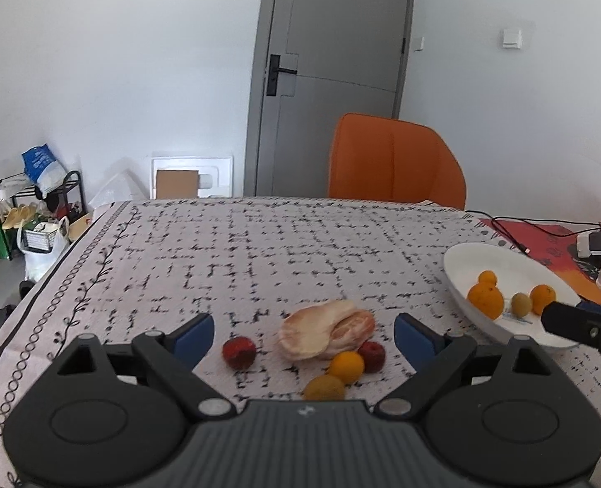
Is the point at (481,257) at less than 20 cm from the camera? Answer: nope
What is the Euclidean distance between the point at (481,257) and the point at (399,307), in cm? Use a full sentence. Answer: A straight line from the point at (481,257) to the point at (399,307) would be 16.0 cm long.
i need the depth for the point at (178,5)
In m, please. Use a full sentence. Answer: The distance between the lens and the point at (178,5) is 1.173 m.
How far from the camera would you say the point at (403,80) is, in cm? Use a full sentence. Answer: From where the picture was taken, the point at (403,80) is about 159.5 cm away.
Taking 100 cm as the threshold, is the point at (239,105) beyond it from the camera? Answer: yep
